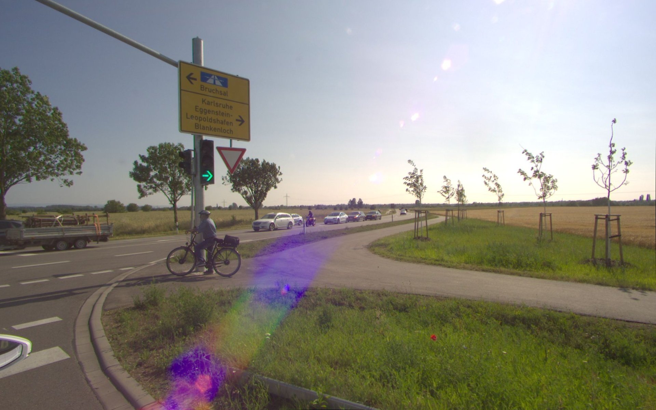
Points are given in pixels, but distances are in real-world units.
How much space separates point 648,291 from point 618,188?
17.8ft

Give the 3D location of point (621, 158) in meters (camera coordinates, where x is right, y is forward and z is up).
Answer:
(10.26, 11.74, 1.78)

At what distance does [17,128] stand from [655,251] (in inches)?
1560

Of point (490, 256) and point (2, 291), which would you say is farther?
point (490, 256)

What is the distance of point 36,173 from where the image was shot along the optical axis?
26.6 m

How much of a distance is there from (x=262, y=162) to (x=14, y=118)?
28.1 metres

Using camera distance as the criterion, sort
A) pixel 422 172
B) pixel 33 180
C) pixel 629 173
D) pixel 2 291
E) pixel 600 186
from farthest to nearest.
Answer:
pixel 33 180, pixel 422 172, pixel 600 186, pixel 629 173, pixel 2 291

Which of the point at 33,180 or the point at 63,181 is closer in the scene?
the point at 63,181

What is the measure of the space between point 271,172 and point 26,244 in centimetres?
3610

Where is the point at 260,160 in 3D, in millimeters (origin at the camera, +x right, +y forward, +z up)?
(-9858, 48739, 7044)

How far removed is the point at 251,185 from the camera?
4976cm

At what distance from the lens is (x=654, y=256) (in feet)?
46.6

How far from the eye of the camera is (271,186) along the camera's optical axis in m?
49.5

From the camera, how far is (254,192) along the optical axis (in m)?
47.1

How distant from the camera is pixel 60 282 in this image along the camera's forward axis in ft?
25.4

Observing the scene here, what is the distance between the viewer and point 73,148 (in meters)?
27.8

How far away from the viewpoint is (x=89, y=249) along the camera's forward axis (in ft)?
50.0

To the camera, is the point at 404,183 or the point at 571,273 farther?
the point at 404,183

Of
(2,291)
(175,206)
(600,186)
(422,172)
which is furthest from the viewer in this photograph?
(175,206)

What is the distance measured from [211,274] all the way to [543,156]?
21103 mm

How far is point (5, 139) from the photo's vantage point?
84.8ft

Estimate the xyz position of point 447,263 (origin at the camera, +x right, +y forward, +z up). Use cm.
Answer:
(412, 1159, -173)

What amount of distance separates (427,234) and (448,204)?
9388mm
